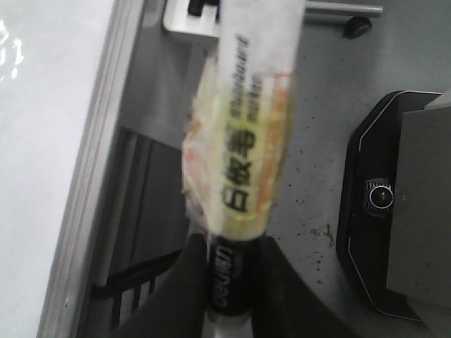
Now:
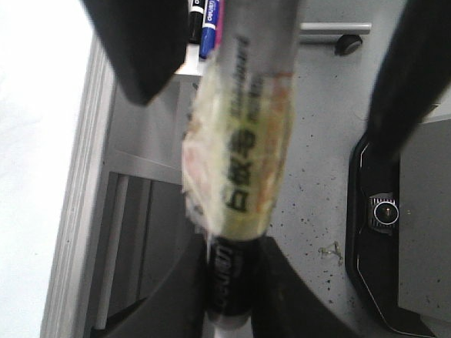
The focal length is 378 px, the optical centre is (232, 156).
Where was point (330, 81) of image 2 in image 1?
[335, 64]
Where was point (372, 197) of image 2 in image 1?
[368, 181]
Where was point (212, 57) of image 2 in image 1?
moved
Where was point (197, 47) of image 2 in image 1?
[214, 8]
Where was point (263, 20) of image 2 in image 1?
moved
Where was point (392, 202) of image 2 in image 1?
[388, 187]
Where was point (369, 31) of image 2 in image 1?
[380, 14]
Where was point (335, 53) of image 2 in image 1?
[344, 35]
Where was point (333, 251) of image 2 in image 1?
[325, 232]
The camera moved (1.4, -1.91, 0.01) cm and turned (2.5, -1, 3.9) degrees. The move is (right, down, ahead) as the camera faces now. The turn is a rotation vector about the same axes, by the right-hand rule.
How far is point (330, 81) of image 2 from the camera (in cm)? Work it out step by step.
Same point in image 1: (335, 64)
Lens distortion: small
Corrected for the turn = (335, 64) rotated by (-2.5, 1, -3.9) degrees = (335, 74)
Disparity in y = 74 − 81 = -7 px, too small to triangulate
Depth by eye ≈ 104.7 cm
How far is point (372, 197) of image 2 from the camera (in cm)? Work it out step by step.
Same point in image 1: (368, 181)
Lens distortion: small
Corrected for the turn = (368, 181) rotated by (-2.5, 1, -3.9) degrees = (378, 188)
Disparity in y = 188 − 197 = -9 px, too small to triangulate
Depth by eye ≈ 82.7 cm
